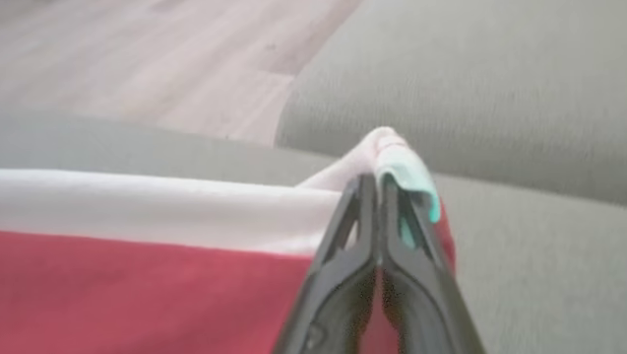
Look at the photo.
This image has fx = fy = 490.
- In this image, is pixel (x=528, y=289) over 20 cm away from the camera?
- Yes
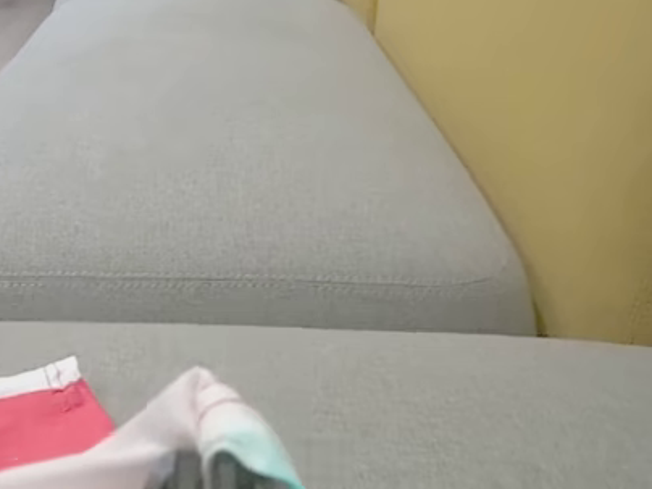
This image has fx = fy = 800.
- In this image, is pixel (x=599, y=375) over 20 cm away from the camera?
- Yes
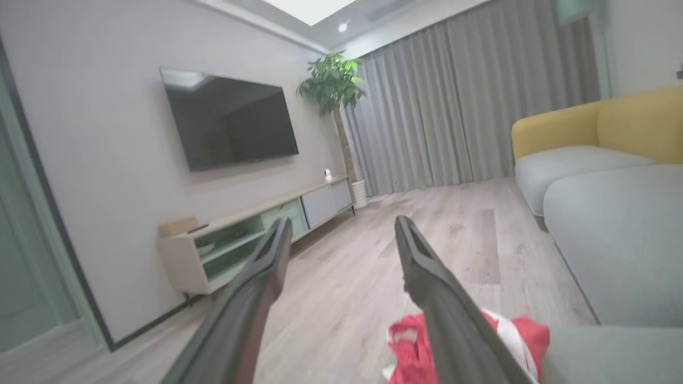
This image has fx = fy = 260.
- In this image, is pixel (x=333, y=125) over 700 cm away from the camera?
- No
